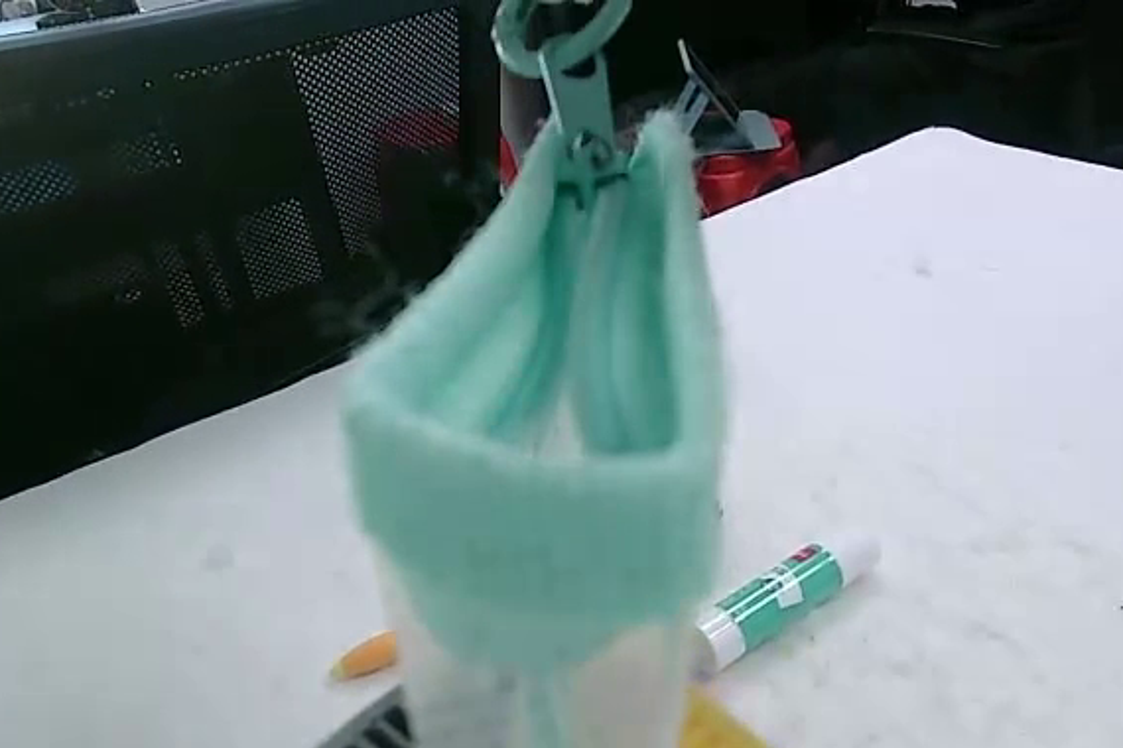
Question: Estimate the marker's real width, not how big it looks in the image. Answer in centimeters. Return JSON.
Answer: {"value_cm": 1.9}

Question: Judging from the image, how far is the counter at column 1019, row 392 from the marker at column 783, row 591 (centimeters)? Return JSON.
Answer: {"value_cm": 18.0}

